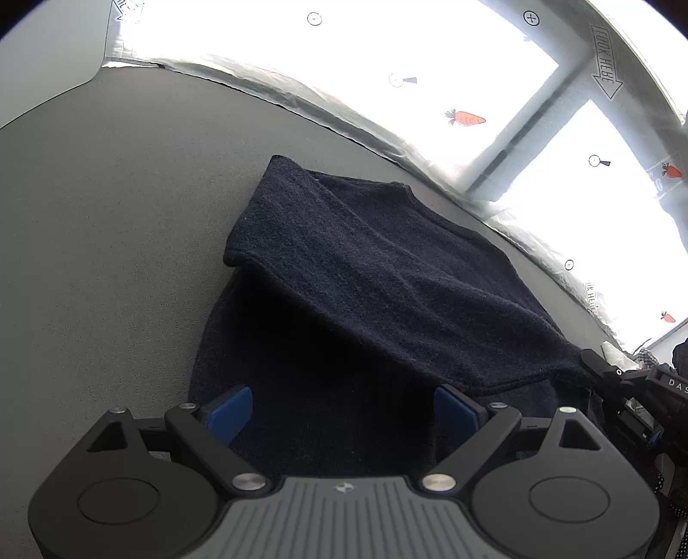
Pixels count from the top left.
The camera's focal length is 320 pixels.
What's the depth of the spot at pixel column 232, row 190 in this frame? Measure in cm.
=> about 32.1 centimeters
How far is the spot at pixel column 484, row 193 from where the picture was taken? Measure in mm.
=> about 563 millimeters
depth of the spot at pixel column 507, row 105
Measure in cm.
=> about 42.3 centimeters
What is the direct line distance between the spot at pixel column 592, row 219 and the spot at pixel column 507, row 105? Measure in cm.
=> about 31.9 centimeters
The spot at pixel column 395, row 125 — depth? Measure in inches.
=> about 20.7 inches
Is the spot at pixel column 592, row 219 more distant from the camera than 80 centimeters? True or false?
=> false
